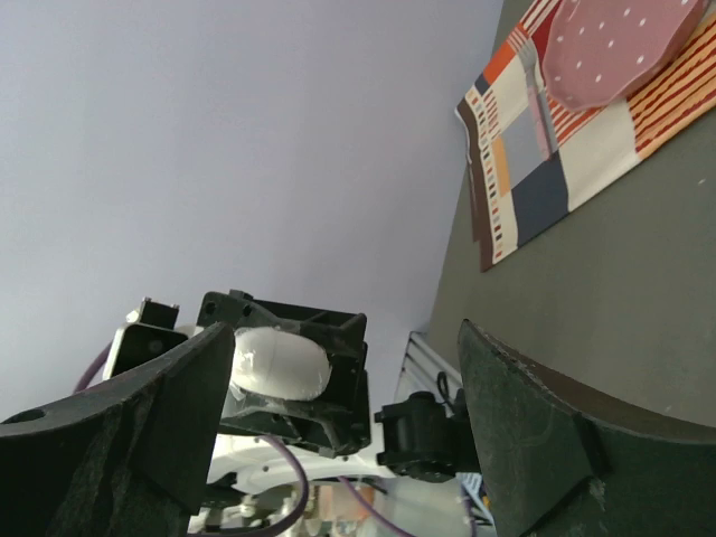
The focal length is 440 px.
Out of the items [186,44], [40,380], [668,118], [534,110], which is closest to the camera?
[668,118]

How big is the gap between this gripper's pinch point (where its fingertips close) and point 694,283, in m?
0.335

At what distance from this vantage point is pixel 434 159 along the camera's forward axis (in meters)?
0.777

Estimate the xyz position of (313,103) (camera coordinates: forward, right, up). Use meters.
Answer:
(0.706, -0.071, 0.272)

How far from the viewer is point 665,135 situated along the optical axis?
0.376 meters

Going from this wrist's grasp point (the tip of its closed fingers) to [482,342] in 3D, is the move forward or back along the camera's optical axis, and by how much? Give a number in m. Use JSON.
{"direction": "back", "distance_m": 0.025}

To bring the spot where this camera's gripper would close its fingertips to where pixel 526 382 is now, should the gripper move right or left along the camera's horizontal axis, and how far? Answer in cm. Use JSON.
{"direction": "right", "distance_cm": 4.0}

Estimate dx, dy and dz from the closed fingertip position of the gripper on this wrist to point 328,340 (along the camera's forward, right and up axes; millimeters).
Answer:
(37, -9, -9)

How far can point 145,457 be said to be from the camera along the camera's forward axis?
84 mm

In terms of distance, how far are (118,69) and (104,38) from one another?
0.043m

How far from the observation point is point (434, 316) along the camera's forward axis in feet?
2.479

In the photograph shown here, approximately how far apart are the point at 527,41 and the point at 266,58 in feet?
1.257

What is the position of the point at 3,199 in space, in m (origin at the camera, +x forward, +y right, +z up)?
(0.621, -0.507, 0.104)

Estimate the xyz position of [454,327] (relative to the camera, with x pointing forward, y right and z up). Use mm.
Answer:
(689, 152, -86)

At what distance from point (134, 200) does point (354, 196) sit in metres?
0.346

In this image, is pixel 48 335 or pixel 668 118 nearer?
pixel 668 118

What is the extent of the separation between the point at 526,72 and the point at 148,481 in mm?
664

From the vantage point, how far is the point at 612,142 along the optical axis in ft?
1.448

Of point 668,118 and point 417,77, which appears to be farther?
point 417,77

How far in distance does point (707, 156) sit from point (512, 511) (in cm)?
38.2

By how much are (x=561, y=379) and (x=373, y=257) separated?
0.690m

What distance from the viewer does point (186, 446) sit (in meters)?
0.105

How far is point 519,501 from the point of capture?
9.6 centimetres

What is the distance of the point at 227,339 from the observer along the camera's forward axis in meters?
0.138

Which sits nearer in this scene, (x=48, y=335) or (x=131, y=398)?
(x=131, y=398)

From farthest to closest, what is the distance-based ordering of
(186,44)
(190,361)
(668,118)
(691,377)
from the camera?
(186,44), (668,118), (691,377), (190,361)

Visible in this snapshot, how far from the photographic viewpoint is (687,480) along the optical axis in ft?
0.166
